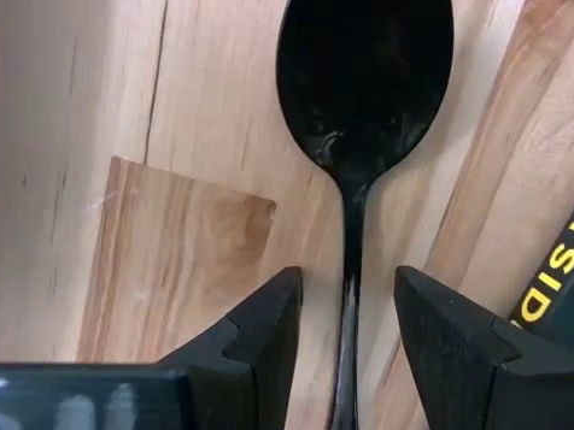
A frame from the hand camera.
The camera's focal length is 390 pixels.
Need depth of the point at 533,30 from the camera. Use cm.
9.3 cm

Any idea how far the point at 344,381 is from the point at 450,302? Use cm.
5.1 cm

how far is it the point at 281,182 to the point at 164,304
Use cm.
4.9 cm

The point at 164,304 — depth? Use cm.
11.4 cm

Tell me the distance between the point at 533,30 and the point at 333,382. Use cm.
11.3 cm

